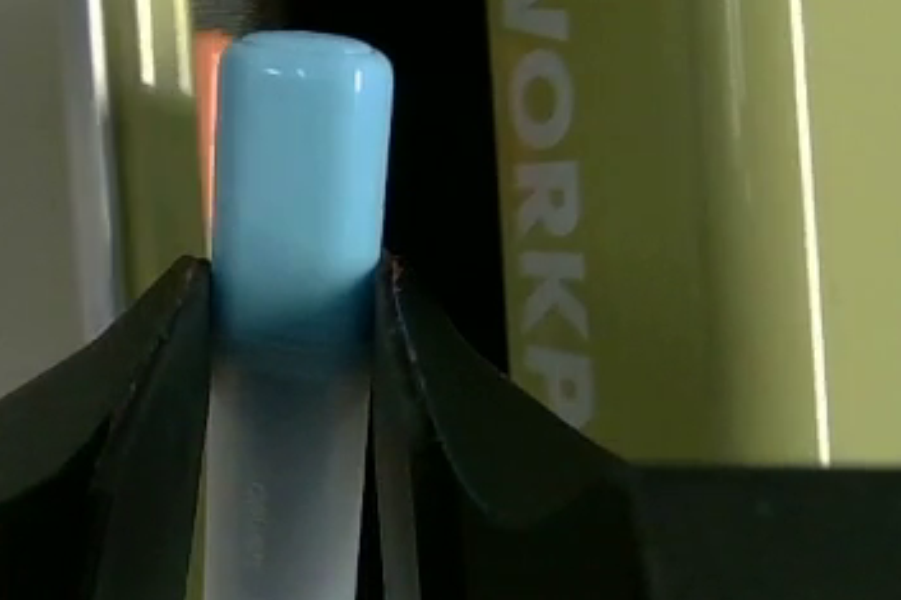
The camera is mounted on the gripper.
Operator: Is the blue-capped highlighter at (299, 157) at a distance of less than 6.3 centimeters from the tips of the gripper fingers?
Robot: yes
